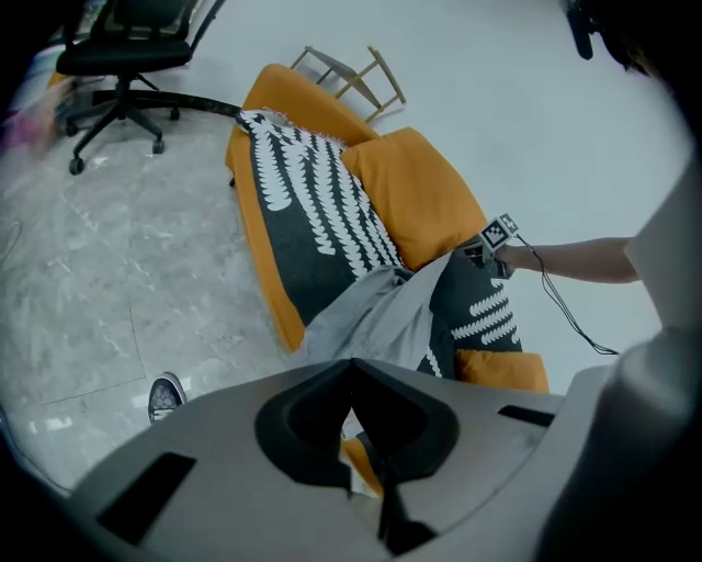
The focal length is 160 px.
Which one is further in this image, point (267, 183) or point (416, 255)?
point (416, 255)

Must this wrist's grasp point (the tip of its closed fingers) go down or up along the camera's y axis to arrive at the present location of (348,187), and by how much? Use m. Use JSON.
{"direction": "up", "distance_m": 0.317}

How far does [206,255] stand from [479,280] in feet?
3.280

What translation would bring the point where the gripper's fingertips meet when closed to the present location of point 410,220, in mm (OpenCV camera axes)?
(178, -232, 368)

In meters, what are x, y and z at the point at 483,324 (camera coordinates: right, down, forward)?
(0.533, 0.185, 0.548)

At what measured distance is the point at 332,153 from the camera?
0.496 m

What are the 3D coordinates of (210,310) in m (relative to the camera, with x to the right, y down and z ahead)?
(-0.439, 0.100, 0.425)

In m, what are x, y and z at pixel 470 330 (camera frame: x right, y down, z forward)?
(0.490, 0.216, 0.576)

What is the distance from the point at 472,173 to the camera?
563 millimetres

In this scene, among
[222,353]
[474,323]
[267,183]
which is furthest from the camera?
[474,323]

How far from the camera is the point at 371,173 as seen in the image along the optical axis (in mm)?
499

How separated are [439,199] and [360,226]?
1.010 feet

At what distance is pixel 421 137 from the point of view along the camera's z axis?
0.516 m

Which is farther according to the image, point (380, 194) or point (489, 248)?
point (380, 194)

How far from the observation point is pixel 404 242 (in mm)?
503

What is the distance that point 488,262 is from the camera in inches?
14.34

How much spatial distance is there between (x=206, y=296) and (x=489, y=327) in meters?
1.033

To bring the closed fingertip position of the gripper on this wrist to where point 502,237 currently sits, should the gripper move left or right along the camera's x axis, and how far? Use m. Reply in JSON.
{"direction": "right", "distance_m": 0.352}

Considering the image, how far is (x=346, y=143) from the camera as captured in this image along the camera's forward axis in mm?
577

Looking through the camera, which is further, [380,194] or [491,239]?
[380,194]

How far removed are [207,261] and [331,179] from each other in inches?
19.23

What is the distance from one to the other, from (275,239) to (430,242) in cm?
43.5

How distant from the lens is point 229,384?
383 mm

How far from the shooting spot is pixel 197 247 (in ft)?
1.480

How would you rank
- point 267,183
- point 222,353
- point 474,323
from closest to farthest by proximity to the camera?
point 267,183, point 222,353, point 474,323

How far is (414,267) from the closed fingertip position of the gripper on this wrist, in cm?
48.1

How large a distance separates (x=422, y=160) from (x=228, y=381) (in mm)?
969
